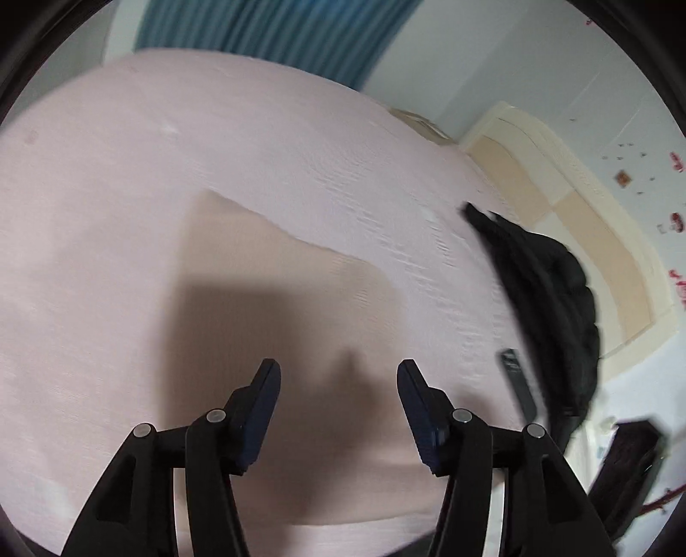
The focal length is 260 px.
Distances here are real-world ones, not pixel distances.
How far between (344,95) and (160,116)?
95.1 centimetres

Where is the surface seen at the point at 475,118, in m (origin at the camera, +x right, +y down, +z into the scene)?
(1.059, -1.387, 1.487)

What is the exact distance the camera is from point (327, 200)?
404 mm

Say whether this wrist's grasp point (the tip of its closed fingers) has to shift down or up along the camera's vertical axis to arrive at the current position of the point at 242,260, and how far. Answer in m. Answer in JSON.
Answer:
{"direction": "up", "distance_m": 0.074}

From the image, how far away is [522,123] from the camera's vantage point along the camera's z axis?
107.6 cm

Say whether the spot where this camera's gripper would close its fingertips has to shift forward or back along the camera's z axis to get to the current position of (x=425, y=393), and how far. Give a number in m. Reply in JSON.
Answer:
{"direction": "back", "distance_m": 0.042}

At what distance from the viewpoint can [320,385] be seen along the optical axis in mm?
232

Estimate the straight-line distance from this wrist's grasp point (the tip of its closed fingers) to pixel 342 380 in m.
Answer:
0.125

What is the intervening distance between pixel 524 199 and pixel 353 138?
3.718 ft

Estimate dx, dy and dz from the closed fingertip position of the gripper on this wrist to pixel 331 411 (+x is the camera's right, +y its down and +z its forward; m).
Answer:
(-0.006, 0.068, 0.093)

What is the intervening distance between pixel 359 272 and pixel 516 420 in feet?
1.174

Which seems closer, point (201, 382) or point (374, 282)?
point (201, 382)

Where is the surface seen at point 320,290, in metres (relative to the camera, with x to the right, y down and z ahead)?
(-0.020, -0.009, 0.293)

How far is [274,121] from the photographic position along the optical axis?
0.500 m

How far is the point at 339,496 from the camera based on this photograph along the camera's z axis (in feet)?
0.592

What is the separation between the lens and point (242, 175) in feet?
1.130

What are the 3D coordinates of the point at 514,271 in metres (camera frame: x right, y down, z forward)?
(0.407, -0.063, 0.514)

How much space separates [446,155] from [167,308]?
1372mm

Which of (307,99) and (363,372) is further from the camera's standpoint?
(307,99)

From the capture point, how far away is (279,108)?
560 mm

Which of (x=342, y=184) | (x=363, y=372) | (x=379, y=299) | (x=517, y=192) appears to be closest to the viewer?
(x=363, y=372)

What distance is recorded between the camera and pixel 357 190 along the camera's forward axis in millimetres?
466

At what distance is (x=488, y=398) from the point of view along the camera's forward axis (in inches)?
13.03

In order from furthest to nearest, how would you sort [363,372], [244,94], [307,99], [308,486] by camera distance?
[307,99]
[244,94]
[363,372]
[308,486]

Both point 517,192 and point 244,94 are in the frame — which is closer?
point 244,94

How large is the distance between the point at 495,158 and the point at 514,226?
1.038 meters

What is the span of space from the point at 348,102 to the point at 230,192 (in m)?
0.923
